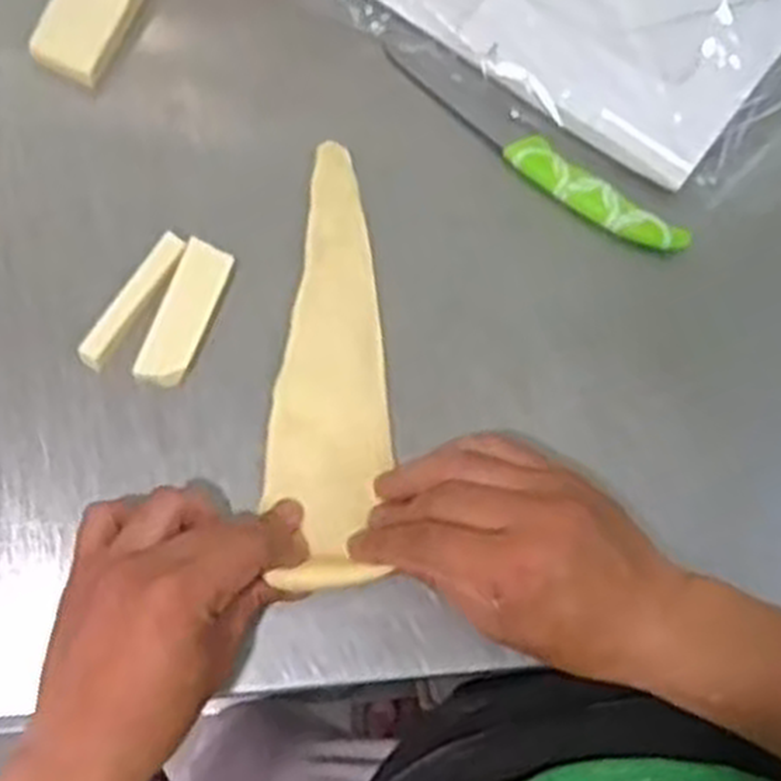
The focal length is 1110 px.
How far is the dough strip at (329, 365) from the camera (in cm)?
55.2
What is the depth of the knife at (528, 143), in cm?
58.2
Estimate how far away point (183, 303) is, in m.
0.553
